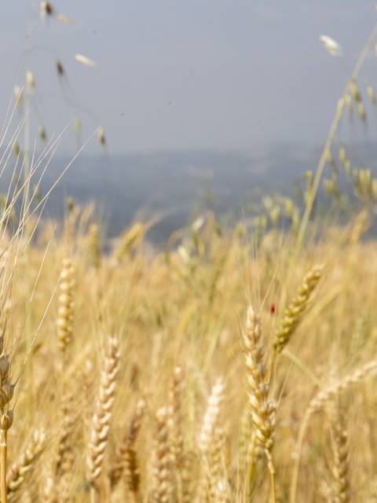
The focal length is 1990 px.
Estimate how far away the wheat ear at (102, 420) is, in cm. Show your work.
Endpoints: (115, 337), (91, 484)
True size ≈ 8.6 cm
Size in pixels = √((115 - 91)² + (484 - 337)²) = 149 px
Distance from the camera = focal length · true size / size in pixels = 1990 · 8.6 / 149 = 114.9 cm
